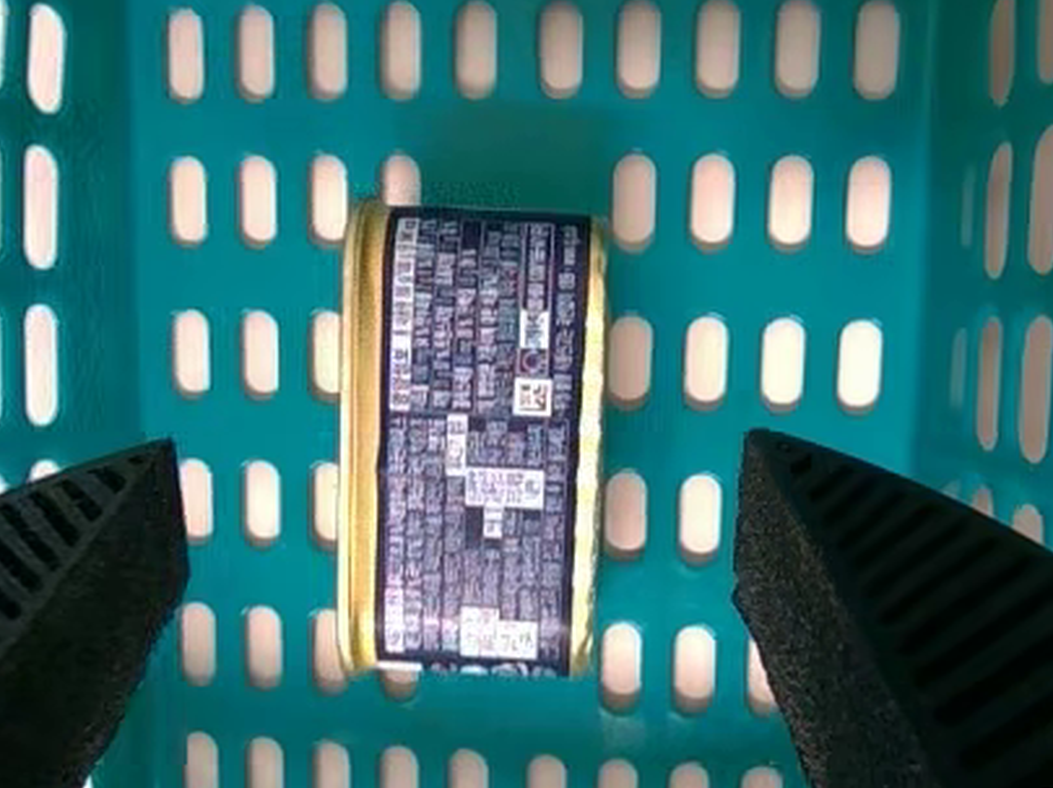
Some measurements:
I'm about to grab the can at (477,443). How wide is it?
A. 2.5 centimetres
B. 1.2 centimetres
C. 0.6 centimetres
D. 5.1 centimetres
D
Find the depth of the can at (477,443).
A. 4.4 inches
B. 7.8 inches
B
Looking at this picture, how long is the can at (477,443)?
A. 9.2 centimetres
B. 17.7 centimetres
A
